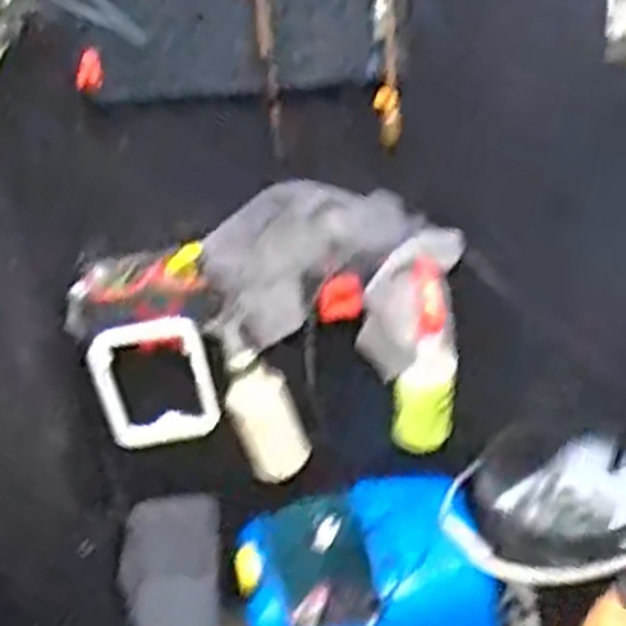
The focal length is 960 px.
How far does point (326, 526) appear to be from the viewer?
1711mm

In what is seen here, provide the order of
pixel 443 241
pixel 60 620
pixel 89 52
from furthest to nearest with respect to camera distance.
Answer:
pixel 60 620 → pixel 443 241 → pixel 89 52

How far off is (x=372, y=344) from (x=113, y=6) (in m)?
0.60

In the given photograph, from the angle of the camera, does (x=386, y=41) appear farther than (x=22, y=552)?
No

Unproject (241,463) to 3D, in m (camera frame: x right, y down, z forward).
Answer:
(-0.122, 0.256, 1.644)

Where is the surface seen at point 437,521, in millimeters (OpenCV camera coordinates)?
(225, 375, 1733)

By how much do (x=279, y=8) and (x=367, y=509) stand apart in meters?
0.88

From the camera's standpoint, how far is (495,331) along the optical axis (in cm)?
166.8

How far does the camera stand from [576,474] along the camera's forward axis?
1757mm

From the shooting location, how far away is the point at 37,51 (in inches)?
49.67

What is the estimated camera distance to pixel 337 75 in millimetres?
1366

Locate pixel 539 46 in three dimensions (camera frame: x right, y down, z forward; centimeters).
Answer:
(33.9, -39.8, 140.7)

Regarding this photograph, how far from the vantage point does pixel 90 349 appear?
1.44m

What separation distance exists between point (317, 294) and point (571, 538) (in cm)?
70.6

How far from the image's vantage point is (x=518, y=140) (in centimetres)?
149.0

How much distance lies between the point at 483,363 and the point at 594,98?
0.49 m

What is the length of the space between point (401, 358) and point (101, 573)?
0.65m

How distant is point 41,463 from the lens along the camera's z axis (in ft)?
4.98

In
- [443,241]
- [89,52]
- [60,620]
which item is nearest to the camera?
[89,52]

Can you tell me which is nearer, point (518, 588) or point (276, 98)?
point (276, 98)

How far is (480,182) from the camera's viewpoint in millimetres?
1506

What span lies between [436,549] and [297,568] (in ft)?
0.81

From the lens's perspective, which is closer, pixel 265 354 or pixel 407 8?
pixel 407 8
